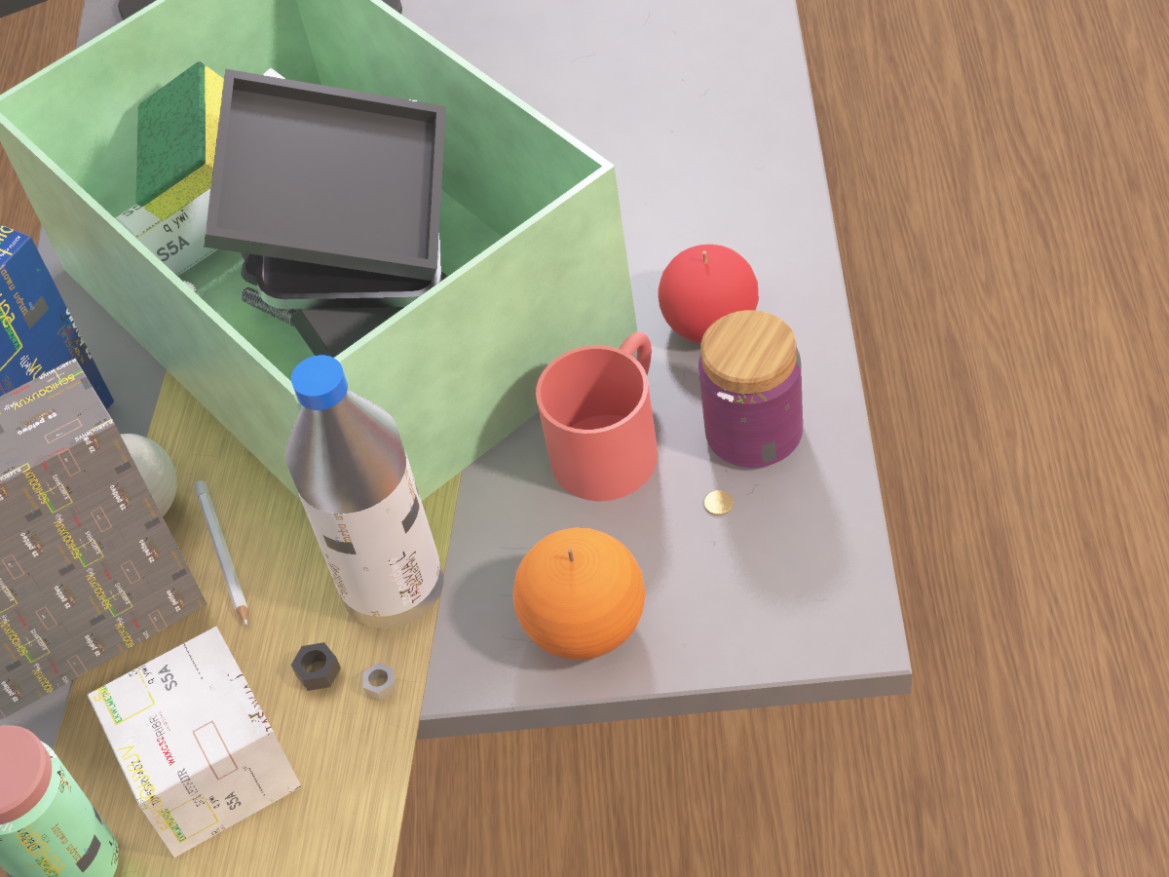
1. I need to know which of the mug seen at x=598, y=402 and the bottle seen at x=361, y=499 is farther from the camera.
mug
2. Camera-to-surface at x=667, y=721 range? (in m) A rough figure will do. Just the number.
2.0
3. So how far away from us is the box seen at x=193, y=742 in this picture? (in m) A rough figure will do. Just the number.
1.1
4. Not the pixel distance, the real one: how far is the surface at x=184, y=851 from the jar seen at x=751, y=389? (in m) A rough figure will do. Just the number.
0.5
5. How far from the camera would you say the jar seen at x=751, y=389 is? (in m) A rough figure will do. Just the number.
1.2
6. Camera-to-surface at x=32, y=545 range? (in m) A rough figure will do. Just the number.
1.1
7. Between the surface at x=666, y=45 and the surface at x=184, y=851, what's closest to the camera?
surface at x=184, y=851
